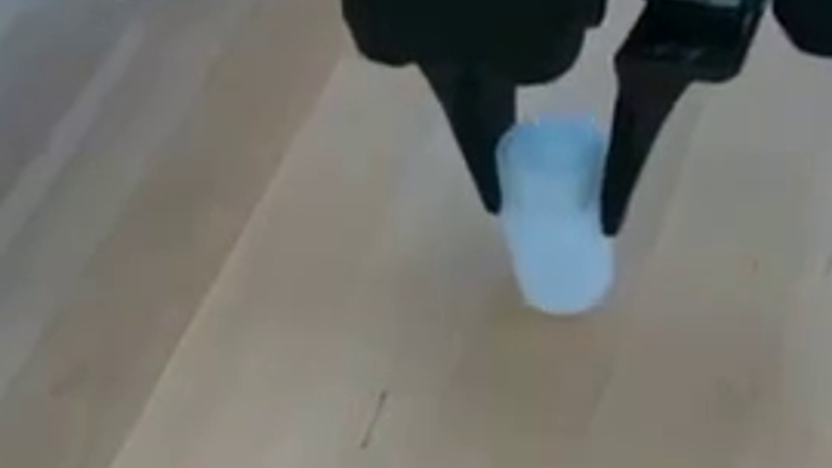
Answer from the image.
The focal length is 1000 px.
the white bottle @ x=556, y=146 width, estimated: 1.2in
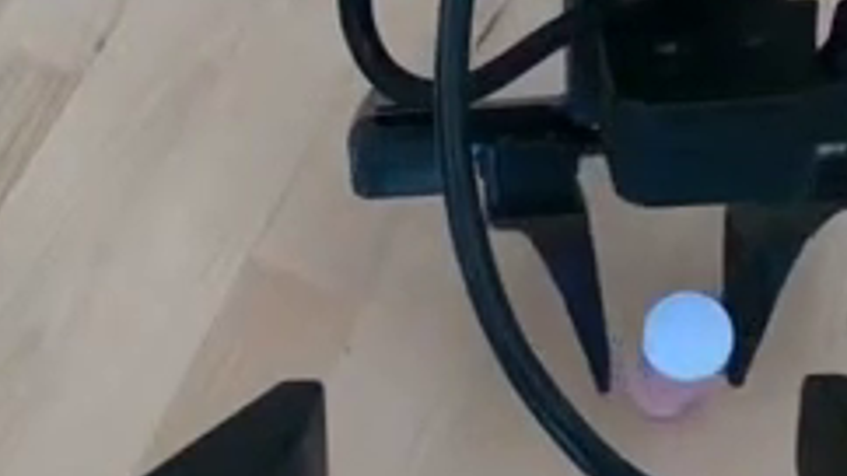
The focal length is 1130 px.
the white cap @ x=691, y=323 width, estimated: 1.0in
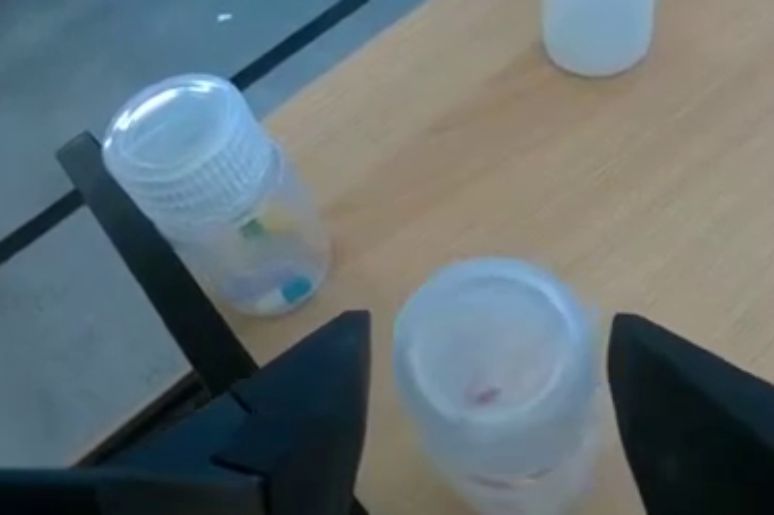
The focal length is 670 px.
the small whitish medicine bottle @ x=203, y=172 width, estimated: 1.3in
